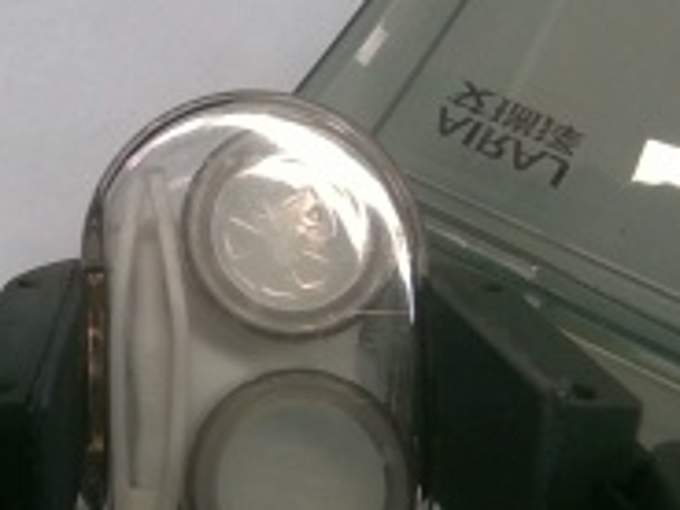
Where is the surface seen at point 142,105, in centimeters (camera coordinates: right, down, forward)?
(-4.6, -3.5, 18.4)

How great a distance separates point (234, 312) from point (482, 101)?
115 millimetres

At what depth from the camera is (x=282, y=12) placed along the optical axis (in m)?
0.195

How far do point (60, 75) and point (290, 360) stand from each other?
133 millimetres

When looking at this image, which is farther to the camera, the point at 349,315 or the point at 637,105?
the point at 637,105

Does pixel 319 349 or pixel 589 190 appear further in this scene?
pixel 589 190

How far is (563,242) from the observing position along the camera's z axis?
17.1 cm

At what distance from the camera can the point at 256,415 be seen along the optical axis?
8.1 centimetres

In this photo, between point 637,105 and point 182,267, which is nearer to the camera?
point 182,267

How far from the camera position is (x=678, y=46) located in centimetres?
19.1

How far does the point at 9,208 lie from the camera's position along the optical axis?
6.80 inches

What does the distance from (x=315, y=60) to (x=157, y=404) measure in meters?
0.126

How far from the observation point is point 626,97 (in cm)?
18.5

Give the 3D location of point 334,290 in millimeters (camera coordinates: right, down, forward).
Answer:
(-1, 4, 86)

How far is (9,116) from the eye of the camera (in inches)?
7.17

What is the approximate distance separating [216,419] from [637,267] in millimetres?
114

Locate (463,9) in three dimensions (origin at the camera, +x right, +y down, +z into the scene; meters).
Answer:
(0.027, -0.055, 0.193)

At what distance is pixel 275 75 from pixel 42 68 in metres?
0.057

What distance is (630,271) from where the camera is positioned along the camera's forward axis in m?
0.169

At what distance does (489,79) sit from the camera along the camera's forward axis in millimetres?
185
